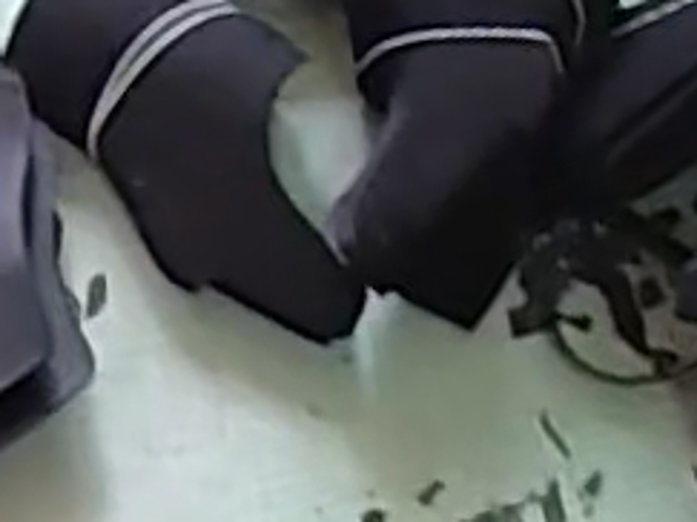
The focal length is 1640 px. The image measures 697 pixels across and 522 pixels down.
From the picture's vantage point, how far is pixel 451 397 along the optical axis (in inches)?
19.21

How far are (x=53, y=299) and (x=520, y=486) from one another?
0.477ft

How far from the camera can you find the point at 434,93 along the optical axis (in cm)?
48.0

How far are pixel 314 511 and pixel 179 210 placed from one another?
0.332 feet

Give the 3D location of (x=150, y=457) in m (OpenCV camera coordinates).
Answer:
(-0.057, 0.057, 0.477)

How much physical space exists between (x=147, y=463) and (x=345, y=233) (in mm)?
88

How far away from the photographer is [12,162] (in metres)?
0.50

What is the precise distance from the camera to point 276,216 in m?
0.49

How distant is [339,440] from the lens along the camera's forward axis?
48.0 centimetres

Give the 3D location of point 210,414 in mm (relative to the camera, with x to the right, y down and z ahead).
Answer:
(-40, 45, 483)

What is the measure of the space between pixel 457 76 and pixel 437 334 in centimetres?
7.9

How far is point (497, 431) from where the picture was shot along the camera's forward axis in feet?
1.57

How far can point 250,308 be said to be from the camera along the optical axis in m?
0.50

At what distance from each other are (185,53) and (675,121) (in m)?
0.15

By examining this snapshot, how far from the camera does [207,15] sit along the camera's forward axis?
0.52 metres

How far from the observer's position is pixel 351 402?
0.49m

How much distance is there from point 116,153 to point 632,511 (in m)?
0.19

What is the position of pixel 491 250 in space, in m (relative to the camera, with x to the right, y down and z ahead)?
(0.043, -0.003, 0.491)
